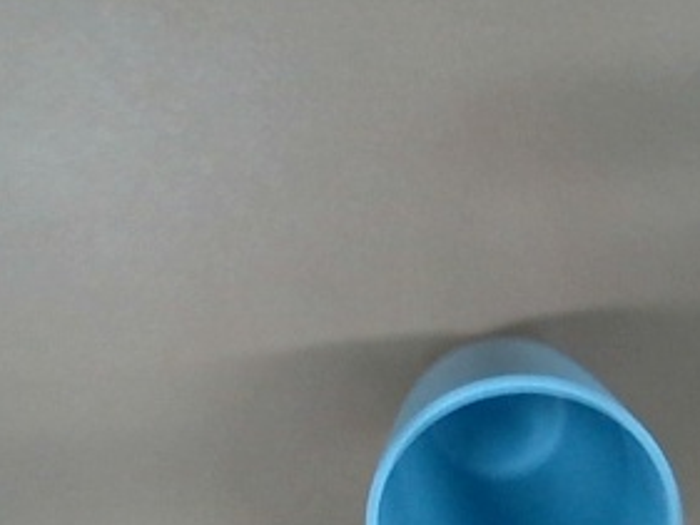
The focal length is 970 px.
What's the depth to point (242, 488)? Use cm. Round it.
34
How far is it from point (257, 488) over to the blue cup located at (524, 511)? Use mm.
96
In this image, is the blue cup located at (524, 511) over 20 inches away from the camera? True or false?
False.
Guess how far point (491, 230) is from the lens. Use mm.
326
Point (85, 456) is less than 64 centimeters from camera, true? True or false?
True.
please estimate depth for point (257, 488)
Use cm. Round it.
34
